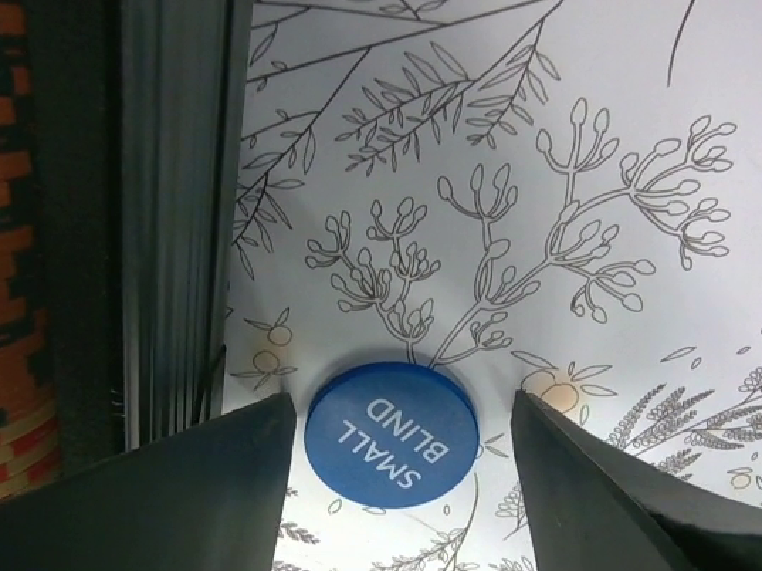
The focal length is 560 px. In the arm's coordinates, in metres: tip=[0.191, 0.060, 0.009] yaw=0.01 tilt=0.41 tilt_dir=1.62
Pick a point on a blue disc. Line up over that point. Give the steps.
Blue disc: at (390, 432)
Spot straight below the gripper: (401, 408)
Offset right in the image: about -0.003 m
Offset up in the image: about -0.006 m
Image right, in the arm's axes = (cos(yaw), sin(yaw)) = (cos(0.01), sin(0.01)) = (1.000, 0.010)
Image up, in the arm's axes = (-sin(yaw), cos(yaw)) = (-0.010, 1.000)
Move = offset right * image right + offset up * image up = -0.003 * (1.000, 0.010) + (-0.006) * (-0.010, 1.000) = (-0.003, -0.006) m
Goal = tip + move = (0.191, 0.060) + (-0.003, -0.006) = (0.188, 0.054) m
Length of the move = sqrt((-0.003)^2 + (-0.006)^2) = 0.007 m
Lined up already (within 0.02 m)? 0.007 < 0.02, so yes
